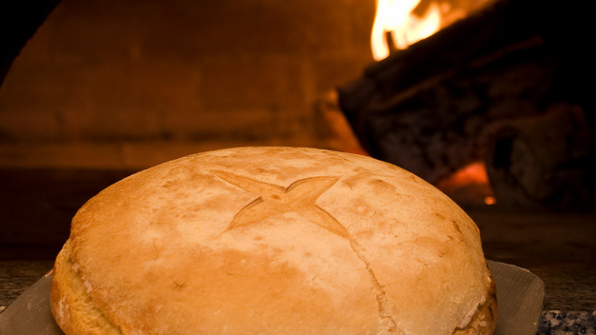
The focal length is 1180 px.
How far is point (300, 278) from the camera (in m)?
0.724
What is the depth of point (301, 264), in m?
0.730
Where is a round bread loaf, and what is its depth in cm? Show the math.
Location: (275, 276)
Edges: (54, 268), (491, 284)
Size in the image = √((491 - 54)² + (284 - 268)²) = 437 px
Actual size ≈ 27.5 cm
Depth = focal length × actual size / size in the image = 1180 × 27.5 / 437 = 74.3 cm
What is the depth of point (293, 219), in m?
0.764
